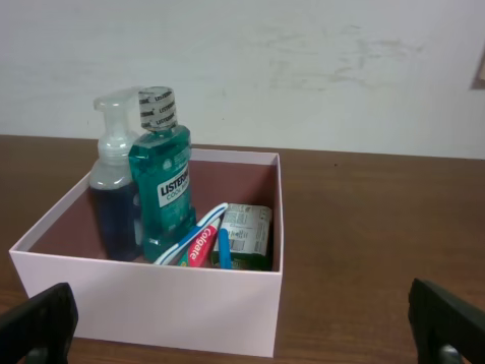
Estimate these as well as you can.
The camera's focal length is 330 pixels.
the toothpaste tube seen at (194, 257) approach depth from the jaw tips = 19.9 centimeters
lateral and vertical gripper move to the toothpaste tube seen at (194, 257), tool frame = Left 4.1 centimeters / down 13.9 centimeters
